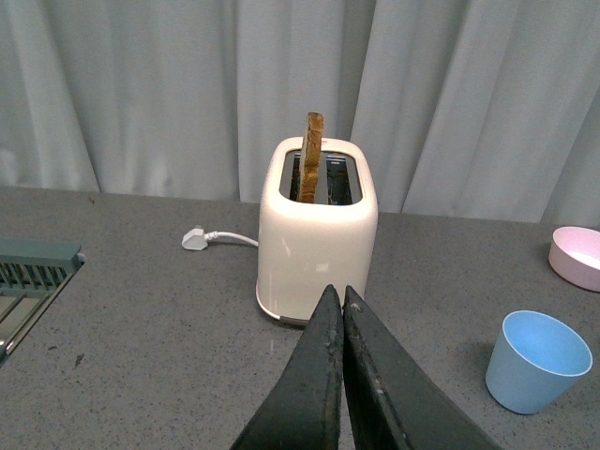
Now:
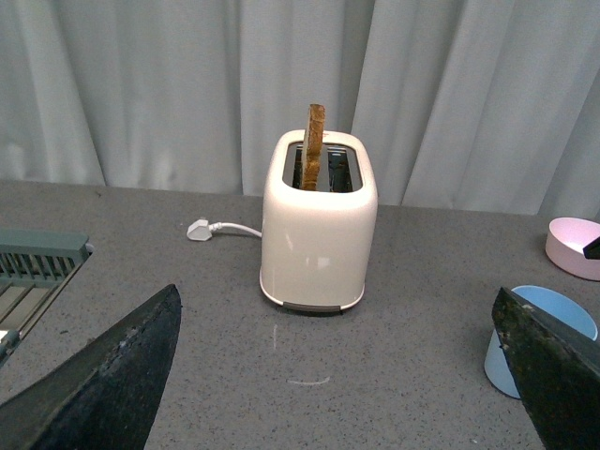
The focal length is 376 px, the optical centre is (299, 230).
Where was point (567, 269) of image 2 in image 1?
[571, 280]
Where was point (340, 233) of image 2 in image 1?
[339, 247]
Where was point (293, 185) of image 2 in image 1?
[291, 195]
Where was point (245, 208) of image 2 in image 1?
[242, 216]
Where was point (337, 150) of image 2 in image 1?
[337, 158]
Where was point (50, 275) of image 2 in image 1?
[41, 284]
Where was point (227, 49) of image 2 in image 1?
[223, 53]
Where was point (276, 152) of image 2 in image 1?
[273, 160]
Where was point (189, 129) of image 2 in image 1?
[185, 135]
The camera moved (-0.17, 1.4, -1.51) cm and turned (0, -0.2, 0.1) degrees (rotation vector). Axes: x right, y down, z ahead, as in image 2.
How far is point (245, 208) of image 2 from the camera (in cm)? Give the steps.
Match in image 1: (242, 216)
Lens distortion: small
Without the rotation = (242, 216) rotated by (0, 0.2, -0.1) degrees = (243, 216)
Disparity in y = 216 − 208 = 8 px, too small to triangulate
Depth ≈ 69.3 cm
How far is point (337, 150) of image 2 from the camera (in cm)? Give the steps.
Match in image 1: (337, 158)
Lens distortion: small
Without the rotation = (337, 158) rotated by (0, 0.2, -0.1) degrees = (338, 158)
Disparity in y = 158 − 150 = 8 px, too small to triangulate
Depth ≈ 51.8 cm
